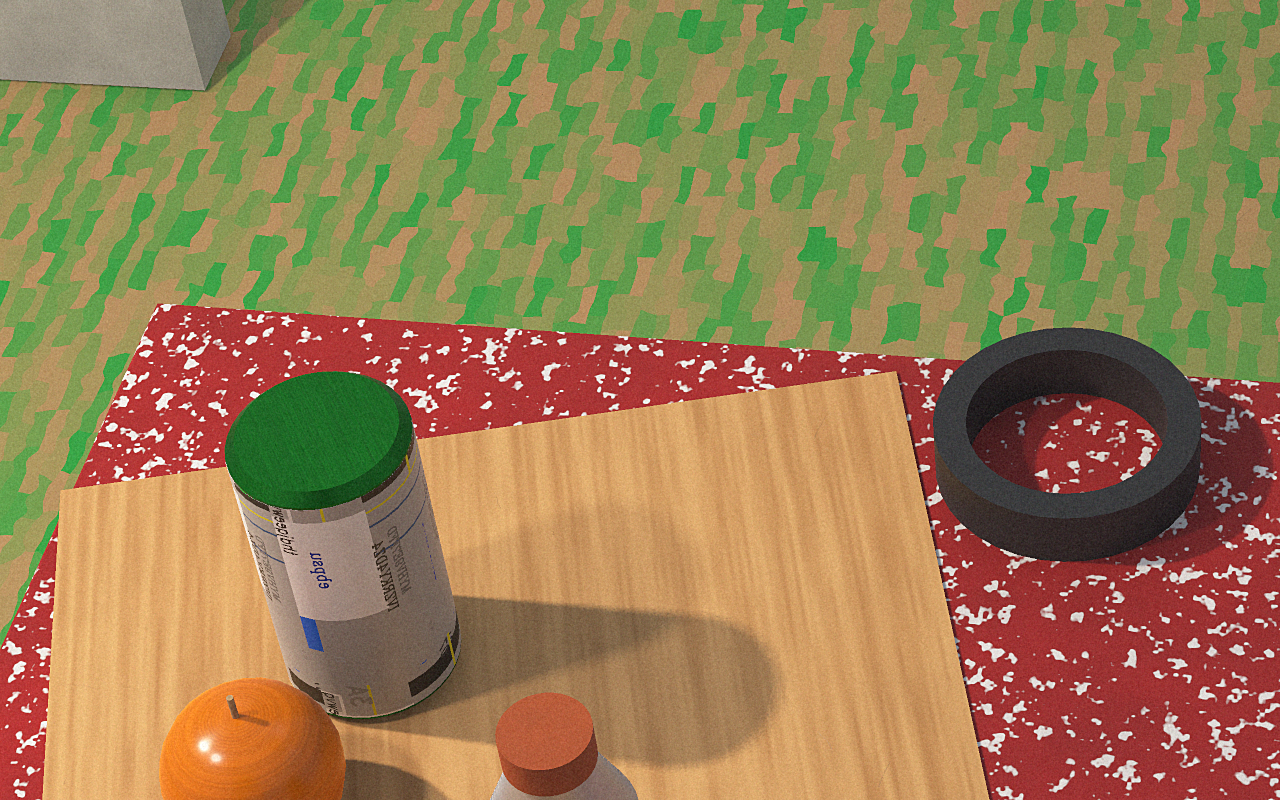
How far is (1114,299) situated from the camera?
2.560m

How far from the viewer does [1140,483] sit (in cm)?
114.1

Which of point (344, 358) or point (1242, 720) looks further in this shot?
point (344, 358)

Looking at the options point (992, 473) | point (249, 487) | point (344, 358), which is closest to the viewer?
point (249, 487)

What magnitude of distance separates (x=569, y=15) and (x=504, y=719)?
2021 mm

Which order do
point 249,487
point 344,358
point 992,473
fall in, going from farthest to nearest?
point 344,358, point 992,473, point 249,487

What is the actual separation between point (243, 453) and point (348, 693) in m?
0.108

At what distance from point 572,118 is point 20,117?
528 mm

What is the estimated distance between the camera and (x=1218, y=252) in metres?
2.586

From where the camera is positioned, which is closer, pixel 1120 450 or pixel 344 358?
pixel 1120 450

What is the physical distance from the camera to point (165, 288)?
2.698 m

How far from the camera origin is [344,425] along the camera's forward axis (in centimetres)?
106.6

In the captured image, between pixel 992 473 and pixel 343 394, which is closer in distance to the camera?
pixel 343 394

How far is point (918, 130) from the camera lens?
273.8 centimetres

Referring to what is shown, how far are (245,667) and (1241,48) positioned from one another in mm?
1803

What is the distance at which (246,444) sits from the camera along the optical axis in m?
1.065

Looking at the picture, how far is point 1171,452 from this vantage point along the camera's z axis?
1150 mm

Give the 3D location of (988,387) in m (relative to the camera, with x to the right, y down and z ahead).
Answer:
(0.135, -0.005, 1.192)

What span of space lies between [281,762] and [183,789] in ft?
0.117

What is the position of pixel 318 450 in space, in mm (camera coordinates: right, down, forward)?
(-111, 17, 1059)

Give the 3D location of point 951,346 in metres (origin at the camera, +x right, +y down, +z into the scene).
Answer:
(0.257, -0.044, 2.542)

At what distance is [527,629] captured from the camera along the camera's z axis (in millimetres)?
1153

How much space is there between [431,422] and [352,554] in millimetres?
180
